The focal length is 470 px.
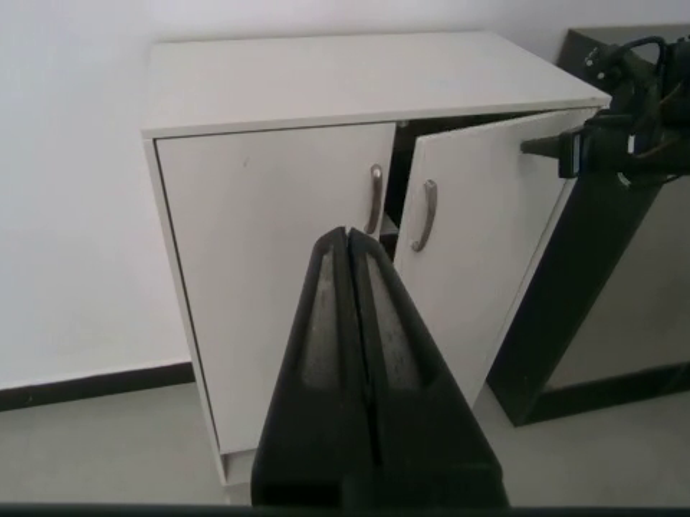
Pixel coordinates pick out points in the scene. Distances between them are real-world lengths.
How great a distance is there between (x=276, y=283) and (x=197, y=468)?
0.630m

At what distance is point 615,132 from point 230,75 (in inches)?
17.59

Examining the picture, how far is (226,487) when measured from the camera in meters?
1.026

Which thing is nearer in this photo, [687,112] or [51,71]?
[687,112]

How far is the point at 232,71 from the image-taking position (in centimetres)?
61.1

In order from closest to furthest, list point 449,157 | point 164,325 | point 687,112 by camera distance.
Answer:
point 687,112, point 449,157, point 164,325

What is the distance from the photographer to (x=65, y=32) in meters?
0.633

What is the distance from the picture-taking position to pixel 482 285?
0.837 m

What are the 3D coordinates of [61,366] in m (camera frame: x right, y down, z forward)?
(-0.663, 0.253, 1.036)

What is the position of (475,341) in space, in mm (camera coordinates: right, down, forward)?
(261, 167, 965)

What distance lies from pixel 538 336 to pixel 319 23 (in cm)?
86.0

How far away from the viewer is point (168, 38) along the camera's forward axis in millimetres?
684

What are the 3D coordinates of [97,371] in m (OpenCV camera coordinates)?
(-0.598, 0.272, 1.077)

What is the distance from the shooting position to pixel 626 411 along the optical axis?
133.8cm

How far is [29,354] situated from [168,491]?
0.437 m

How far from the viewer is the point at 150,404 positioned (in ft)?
3.667

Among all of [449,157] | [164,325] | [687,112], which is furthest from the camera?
[164,325]

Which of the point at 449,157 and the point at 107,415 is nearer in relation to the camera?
the point at 449,157

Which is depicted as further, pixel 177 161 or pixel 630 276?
pixel 630 276

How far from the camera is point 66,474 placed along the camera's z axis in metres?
0.987

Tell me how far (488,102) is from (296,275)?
334 millimetres

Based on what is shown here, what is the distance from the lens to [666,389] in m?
1.393

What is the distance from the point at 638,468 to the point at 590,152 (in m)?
1.081
